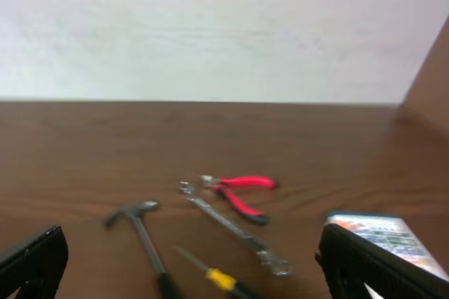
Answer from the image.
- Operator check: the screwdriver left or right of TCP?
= right
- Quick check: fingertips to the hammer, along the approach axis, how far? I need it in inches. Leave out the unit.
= 7.3
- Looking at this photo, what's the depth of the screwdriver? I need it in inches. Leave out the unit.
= 9.6
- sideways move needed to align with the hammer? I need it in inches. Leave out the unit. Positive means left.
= 2.6
